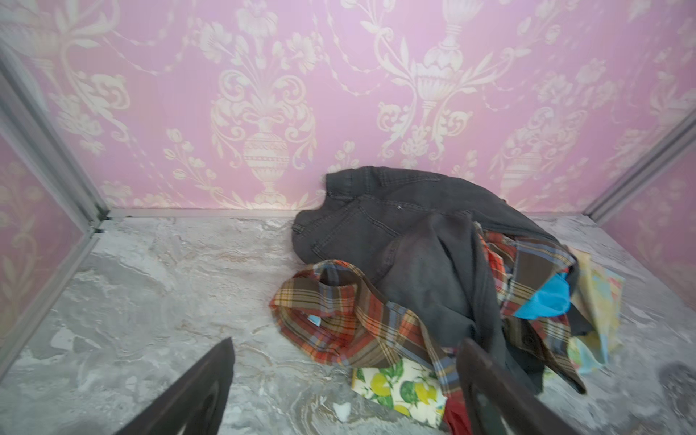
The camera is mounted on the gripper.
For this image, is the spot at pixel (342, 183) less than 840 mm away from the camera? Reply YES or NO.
YES
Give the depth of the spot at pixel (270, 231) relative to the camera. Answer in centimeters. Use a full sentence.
The spot at pixel (270, 231) appears at a camera distance of 47.1 cm.
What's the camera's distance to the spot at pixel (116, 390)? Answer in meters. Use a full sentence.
Looking through the camera, the spot at pixel (116, 390) is about 0.280 m away.
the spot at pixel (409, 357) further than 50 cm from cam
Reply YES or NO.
NO
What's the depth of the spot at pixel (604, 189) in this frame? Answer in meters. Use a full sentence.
The depth of the spot at pixel (604, 189) is 0.645 m.
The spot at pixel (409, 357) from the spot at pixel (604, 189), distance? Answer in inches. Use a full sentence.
The segment joining the spot at pixel (409, 357) and the spot at pixel (604, 189) has a length of 29.5 in.
